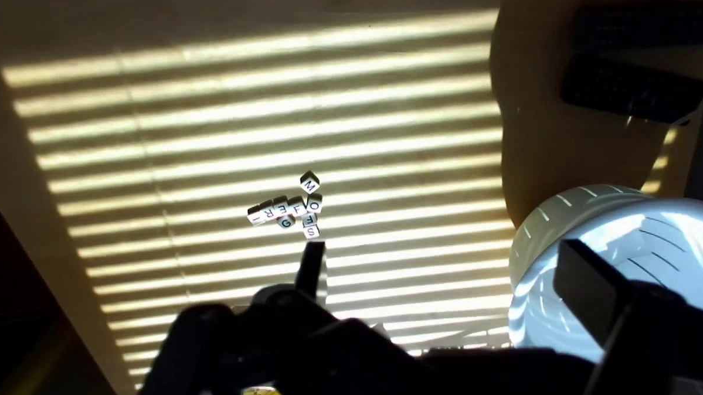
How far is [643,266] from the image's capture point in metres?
0.57

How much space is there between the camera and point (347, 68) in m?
0.49

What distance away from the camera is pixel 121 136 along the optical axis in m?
0.53

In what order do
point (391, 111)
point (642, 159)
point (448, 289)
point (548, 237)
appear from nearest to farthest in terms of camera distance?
1. point (548, 237)
2. point (391, 111)
3. point (642, 159)
4. point (448, 289)

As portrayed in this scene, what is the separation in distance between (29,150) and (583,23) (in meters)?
0.66

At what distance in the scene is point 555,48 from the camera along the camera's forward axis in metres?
0.48

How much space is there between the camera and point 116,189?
56.0 cm

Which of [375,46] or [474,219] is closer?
[375,46]

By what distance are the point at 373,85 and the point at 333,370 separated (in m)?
0.45

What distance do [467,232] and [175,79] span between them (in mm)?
423

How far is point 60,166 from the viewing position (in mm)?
543

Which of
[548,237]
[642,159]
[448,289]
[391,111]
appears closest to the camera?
[548,237]

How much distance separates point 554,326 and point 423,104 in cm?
35.4

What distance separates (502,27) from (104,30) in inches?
16.87

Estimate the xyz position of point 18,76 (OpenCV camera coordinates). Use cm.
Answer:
(-36.9, -13.4, 49.0)

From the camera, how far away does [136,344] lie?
69.8cm

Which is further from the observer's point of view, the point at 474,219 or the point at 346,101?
the point at 474,219

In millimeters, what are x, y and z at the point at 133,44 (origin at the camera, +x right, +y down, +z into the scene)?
(-236, -166, 477)

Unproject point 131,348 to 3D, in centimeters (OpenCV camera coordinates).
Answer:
(-35.5, 24.4, 70.2)

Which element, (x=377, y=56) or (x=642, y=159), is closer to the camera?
(x=377, y=56)

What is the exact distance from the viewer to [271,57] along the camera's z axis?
48.6 cm

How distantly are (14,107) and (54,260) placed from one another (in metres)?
0.22

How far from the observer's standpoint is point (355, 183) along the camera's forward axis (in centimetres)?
56.5
